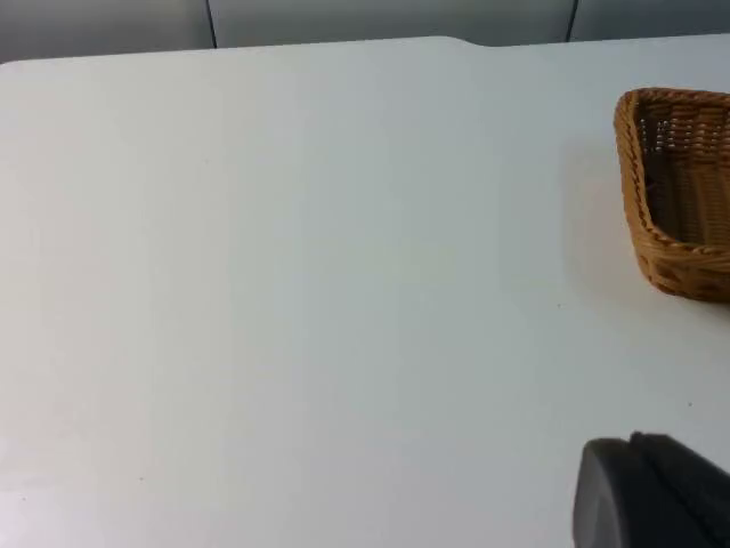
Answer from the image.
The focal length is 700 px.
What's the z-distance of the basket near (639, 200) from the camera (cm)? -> 51.2
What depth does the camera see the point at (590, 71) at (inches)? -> 28.6
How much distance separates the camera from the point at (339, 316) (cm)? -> 50.9
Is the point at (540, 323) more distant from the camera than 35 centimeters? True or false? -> True.
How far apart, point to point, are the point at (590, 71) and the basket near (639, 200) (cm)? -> 26.9
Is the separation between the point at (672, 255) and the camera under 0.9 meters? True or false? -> True.
